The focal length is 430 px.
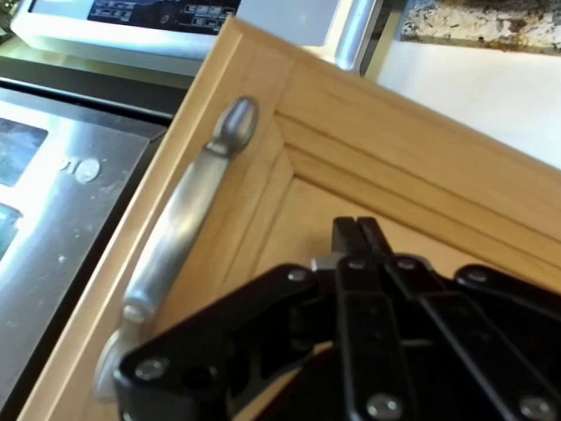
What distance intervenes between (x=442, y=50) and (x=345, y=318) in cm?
73.1

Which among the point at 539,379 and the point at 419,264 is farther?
the point at 419,264

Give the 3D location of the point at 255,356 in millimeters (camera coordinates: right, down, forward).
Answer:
(-6, 38, 111)

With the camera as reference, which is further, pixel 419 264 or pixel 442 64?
pixel 442 64

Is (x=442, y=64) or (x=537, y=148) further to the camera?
(x=442, y=64)

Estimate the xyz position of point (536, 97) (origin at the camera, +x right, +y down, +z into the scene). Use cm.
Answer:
(38.0, -16.8, 63.9)

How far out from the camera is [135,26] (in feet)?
2.547

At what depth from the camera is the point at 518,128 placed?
62.8cm

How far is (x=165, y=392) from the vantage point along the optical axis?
8.1 cm

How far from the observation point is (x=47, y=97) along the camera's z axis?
35.0 cm

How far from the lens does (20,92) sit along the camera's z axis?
0.363 metres

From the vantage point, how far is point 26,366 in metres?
0.251

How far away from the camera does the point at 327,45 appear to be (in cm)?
61.3

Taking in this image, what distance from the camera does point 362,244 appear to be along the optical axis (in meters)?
0.143

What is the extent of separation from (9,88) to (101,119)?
127 mm

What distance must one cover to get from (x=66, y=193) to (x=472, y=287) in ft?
0.860

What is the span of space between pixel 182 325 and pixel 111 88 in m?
0.288
